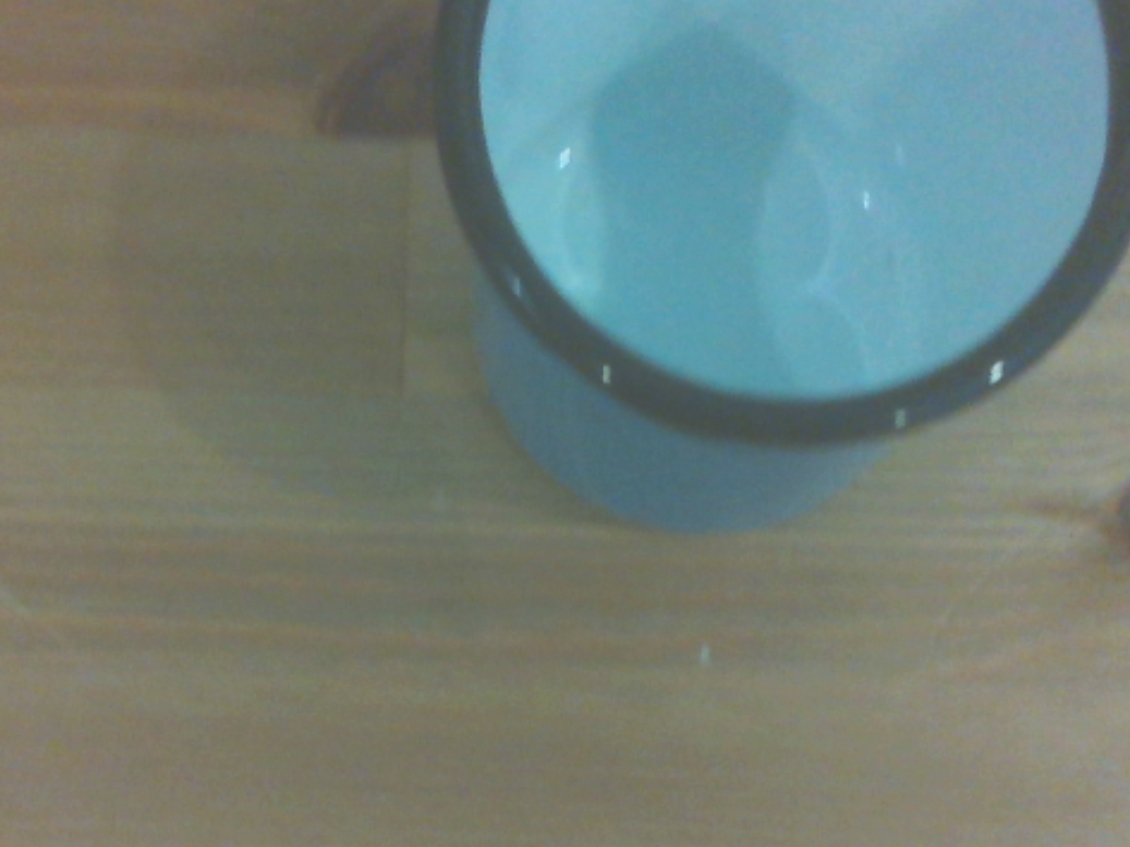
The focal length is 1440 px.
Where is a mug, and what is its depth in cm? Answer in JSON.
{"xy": [784, 211], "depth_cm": 26.2}
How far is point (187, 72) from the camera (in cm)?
26.9
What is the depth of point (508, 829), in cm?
24.7
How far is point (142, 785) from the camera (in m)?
0.249
